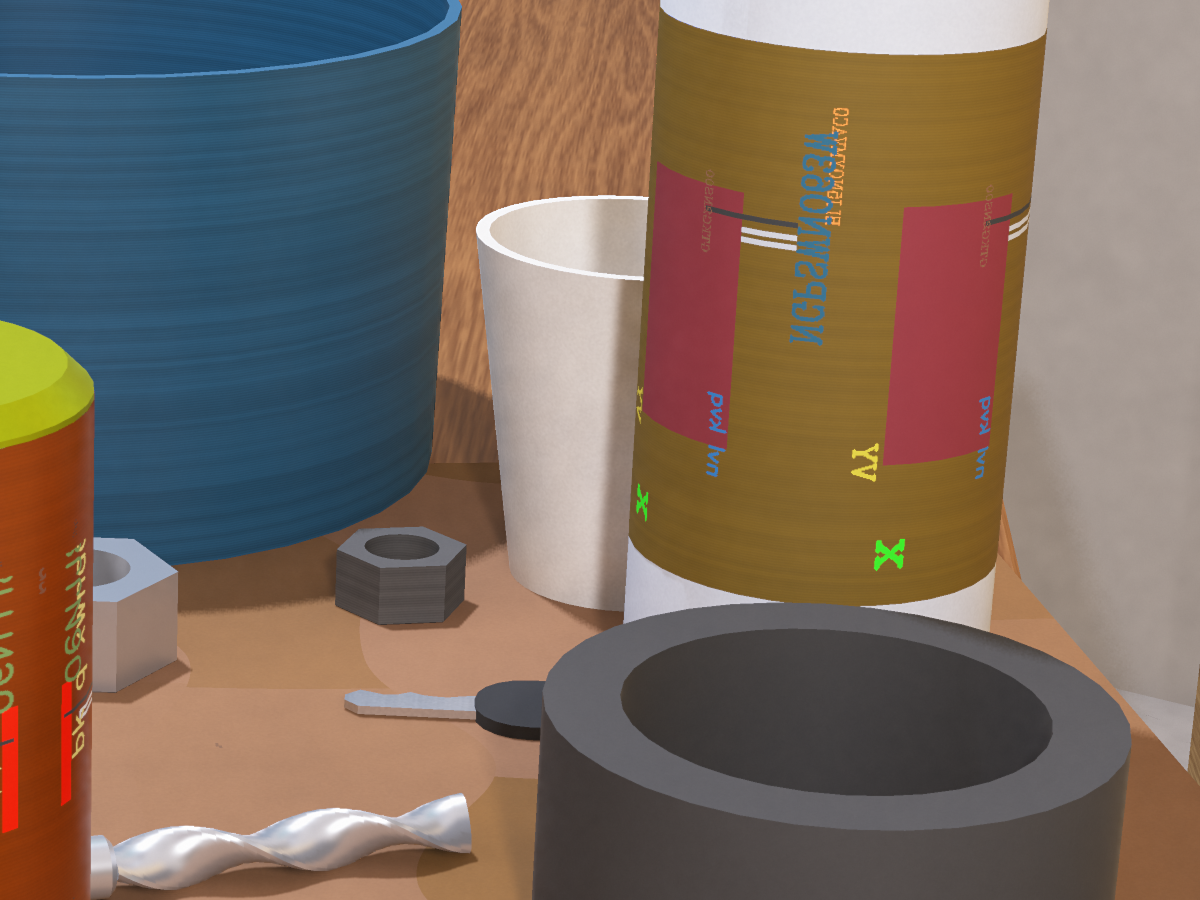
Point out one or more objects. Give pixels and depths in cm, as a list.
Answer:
- nut (400, 575): 76.4 cm

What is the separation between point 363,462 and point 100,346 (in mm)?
82

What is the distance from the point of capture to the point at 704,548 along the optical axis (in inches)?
26.94

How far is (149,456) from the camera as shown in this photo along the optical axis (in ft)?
2.572

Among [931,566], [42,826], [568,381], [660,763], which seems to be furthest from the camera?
[568,381]

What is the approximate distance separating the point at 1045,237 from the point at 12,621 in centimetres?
274.2

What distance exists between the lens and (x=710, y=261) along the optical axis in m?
0.668

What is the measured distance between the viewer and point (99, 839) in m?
0.626

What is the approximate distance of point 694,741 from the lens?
0.643 m

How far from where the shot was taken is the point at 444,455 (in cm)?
88.5

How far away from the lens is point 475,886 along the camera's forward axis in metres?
0.643

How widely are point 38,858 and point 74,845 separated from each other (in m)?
0.010

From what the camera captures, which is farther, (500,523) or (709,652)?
(500,523)

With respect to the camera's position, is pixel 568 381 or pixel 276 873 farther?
pixel 568 381

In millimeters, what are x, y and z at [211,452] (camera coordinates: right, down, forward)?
(-89, 1, 791)

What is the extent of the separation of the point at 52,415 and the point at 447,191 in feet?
1.145

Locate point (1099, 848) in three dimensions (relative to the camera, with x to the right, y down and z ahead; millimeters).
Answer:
(85, 68, 587)

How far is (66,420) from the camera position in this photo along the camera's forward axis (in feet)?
1.689
